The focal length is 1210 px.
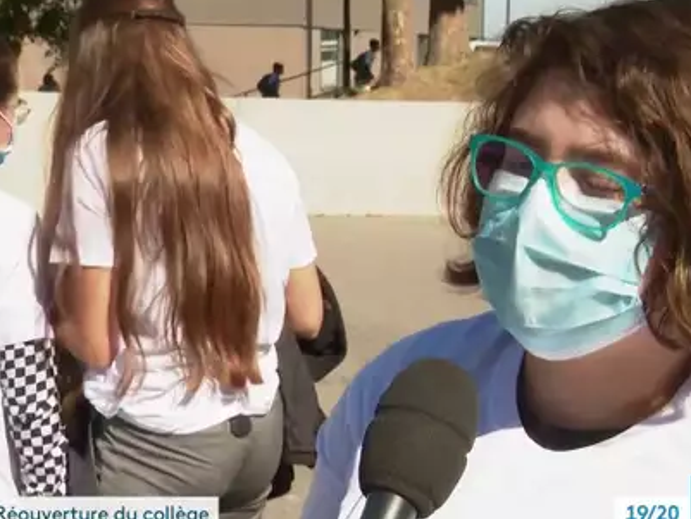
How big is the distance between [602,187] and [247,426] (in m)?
1.39

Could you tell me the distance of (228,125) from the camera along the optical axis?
2.60 meters

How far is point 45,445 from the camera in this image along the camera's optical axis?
2.47 metres

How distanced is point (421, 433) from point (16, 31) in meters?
19.5

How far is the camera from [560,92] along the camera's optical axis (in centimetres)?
143

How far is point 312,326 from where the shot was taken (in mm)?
2900

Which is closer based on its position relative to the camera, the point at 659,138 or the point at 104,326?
the point at 659,138

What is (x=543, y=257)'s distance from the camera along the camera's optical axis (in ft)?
4.98

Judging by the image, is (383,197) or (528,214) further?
(383,197)

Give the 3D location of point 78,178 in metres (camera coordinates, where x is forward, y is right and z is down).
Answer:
(2.45, -0.54, -0.16)

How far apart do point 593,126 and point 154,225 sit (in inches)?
49.1

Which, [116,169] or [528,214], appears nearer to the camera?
[528,214]

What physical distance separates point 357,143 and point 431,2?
6.29m

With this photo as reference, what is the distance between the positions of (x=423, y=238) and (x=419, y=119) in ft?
5.75

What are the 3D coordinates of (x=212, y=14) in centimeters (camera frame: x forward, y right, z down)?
(3229, -352, -650)

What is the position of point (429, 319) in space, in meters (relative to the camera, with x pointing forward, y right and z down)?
(7.90, 0.55, 0.39)

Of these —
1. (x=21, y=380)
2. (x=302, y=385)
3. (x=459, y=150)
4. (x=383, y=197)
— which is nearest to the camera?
(x=459, y=150)

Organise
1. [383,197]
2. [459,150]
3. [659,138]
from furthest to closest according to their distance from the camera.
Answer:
[383,197]
[459,150]
[659,138]

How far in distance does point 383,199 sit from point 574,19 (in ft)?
34.8

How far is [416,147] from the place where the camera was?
478 inches

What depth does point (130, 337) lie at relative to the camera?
249 cm

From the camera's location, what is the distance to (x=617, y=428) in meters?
1.45

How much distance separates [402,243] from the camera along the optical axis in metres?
10.6
